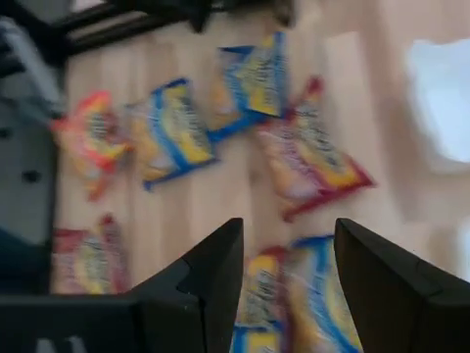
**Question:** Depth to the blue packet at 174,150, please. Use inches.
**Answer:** ~17.1 in

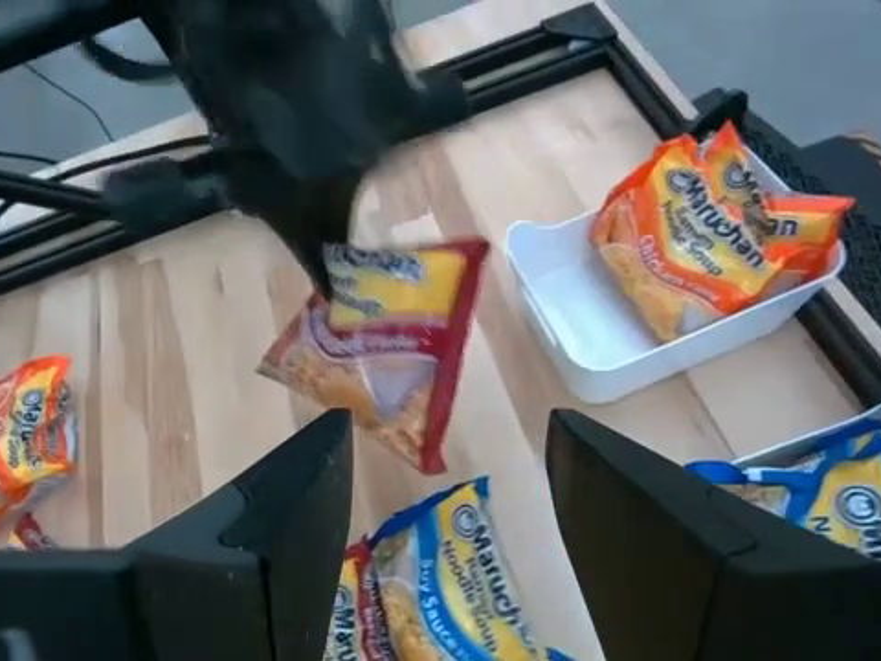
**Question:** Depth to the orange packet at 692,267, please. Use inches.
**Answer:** ~16.0 in

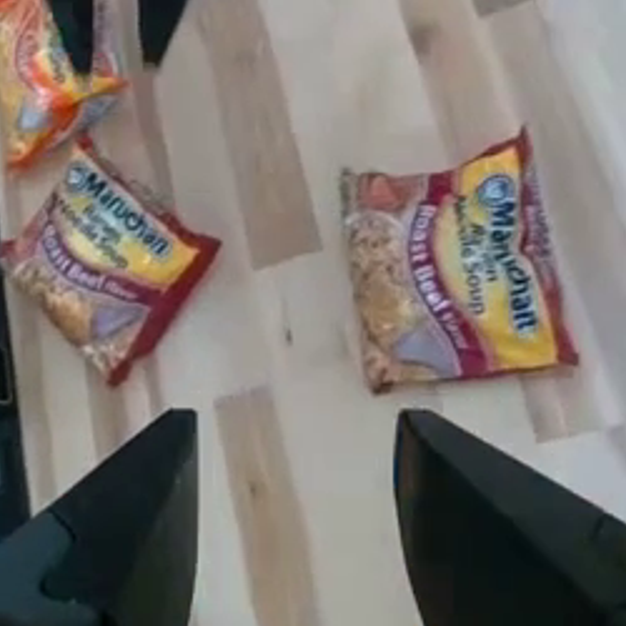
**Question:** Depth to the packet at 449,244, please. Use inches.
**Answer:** ~17.2 in

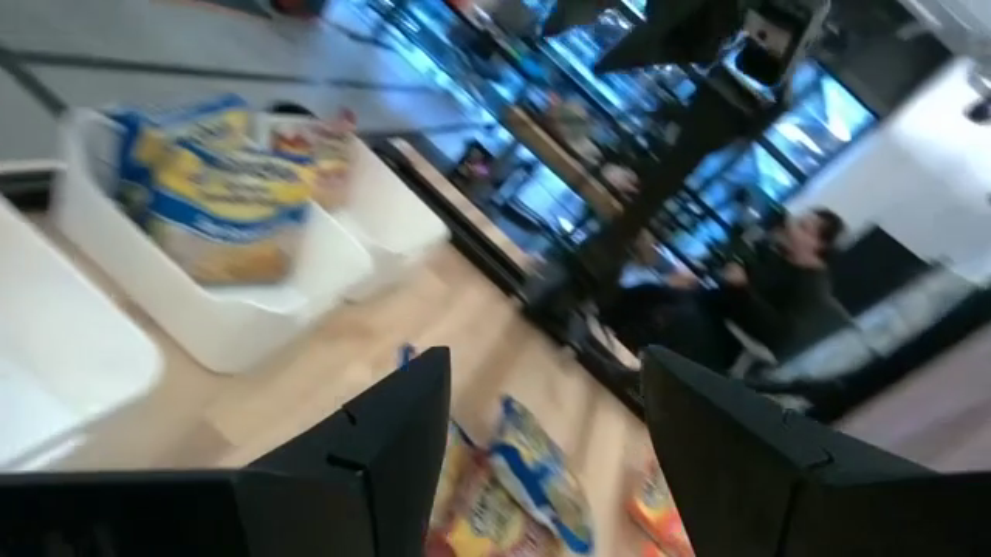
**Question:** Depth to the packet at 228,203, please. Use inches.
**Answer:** ~14.7 in

